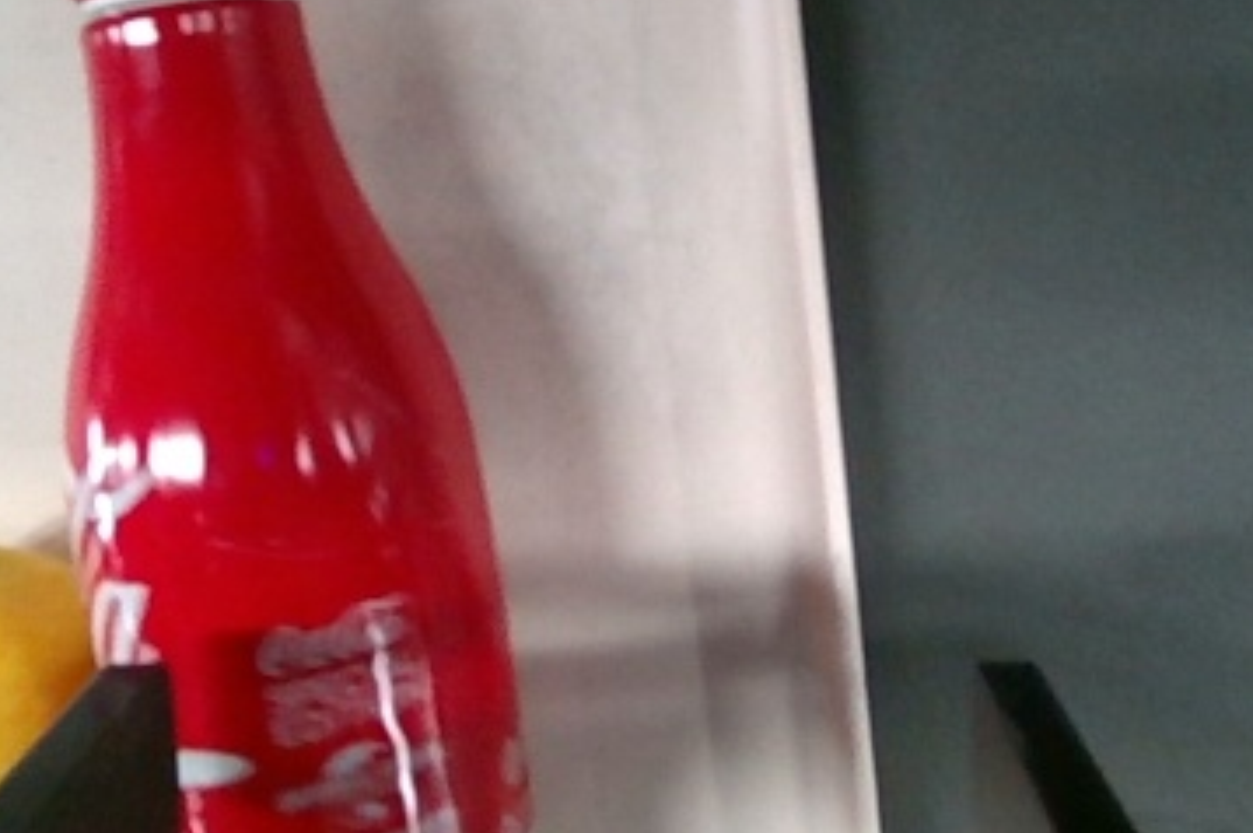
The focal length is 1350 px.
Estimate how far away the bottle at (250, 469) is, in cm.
16.6
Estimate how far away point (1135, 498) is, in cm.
19.8
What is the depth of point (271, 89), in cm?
16.7
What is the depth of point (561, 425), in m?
0.20
